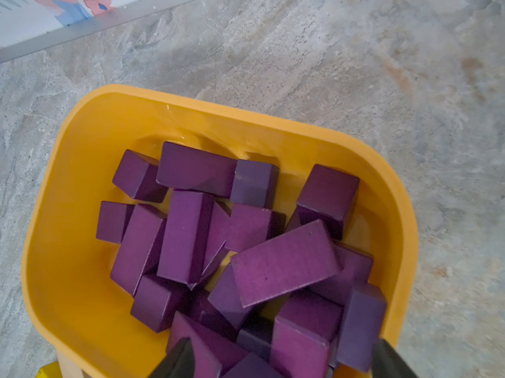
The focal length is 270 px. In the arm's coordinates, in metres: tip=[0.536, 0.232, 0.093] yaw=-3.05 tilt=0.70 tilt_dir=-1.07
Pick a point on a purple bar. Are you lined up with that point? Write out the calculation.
Purple bar: pixel (143, 236)
Going straight down, the gripper lands at: (313, 328)
Error right in the image ≈ -0.122 m
Error up in the image ≈ 0.041 m
Image right, in the arm's axes = (cos(yaw), sin(yaw)) = (cos(-3.05), sin(-3.05)) = (-0.996, -0.091)
Image up, in the arm's axes = (-sin(yaw), cos(yaw)) = (0.091, -0.996)
Move = error right × image right + error up × image up = -0.122 × (-0.996, -0.091) + 0.041 × (0.091, -0.996) = (0.125, -0.030) m
Target = tip + move = (0.536, 0.232) + (0.125, -0.030) = (0.661, 0.202) m
Distance to move = √(0.125² + (-0.030)²) = 0.129 m
Lined up (within 0.02 m)? 0.129 ≥ 0.02, so no
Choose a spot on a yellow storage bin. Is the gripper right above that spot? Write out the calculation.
Yellow storage bin: pixel (79, 307)
Going straight down, the gripper lands at: (313, 328)
Error right in the image ≈ -0.173 m
Error up in the image ≈ -0.004 m
Image right, in the arm's axes = (cos(yaw), sin(yaw)) = (cos(-3.05), sin(-3.05)) = (-0.996, -0.091)
Image up, in the arm's axes = (-sin(yaw), cos(yaw)) = (0.091, -0.996)
Move = error right × image right + error up × image up = -0.173 × (-0.996, -0.091) + (-0.004) × (0.091, -0.996) = (0.172, 0.020) m
Target = tip + move = (0.536, 0.232) + (0.172, 0.020) = (0.708, 0.252) m
Distance to move = √(0.172² + 0.020²) = 0.173 m
Lined up (within 0.02 m)? 0.173 ≥ 0.02, so no
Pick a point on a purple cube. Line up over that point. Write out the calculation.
Purple cube: pixel (138, 166)
Going straight down, the gripper lands at: (313, 328)
Error right in the image ≈ -0.132 m
Error up in the image ≈ 0.088 m
Image right, in the arm's axes = (cos(yaw), sin(yaw)) = (cos(-3.05), sin(-3.05)) = (-0.996, -0.091)
Image up, in the arm's axes = (-sin(yaw), cos(yaw)) = (0.091, -0.996)
Move = error right × image right + error up × image up = -0.132 × (-0.996, -0.091) + 0.088 × (0.091, -0.996) = (0.139, -0.076) m
Target = tip + move = (0.536, 0.232) + (0.139, -0.076) = (0.675, 0.156) m
Distance to move = √(0.139² + (-0.076)²) = 0.158 m
Lined up before the move (within 0.02 m)? 0.158 ≥ 0.02, so no
